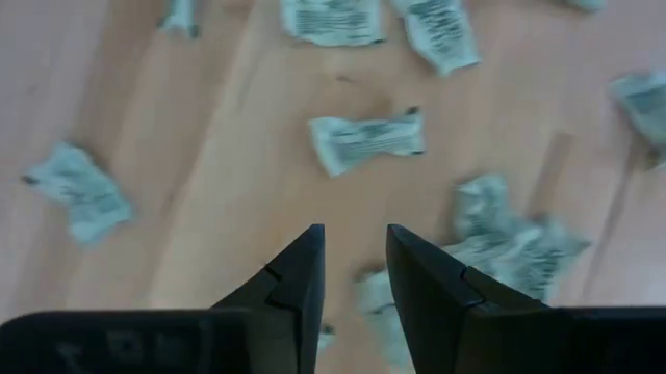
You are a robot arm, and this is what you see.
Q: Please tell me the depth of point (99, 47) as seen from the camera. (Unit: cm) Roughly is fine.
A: 18 cm
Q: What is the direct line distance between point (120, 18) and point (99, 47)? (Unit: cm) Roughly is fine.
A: 2 cm
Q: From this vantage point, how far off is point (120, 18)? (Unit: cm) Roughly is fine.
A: 18 cm
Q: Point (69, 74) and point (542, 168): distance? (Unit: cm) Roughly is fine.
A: 26 cm
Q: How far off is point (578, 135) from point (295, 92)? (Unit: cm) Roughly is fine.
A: 15 cm
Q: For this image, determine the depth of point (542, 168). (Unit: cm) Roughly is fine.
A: 18 cm
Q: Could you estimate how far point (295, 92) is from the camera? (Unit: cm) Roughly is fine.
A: 18 cm
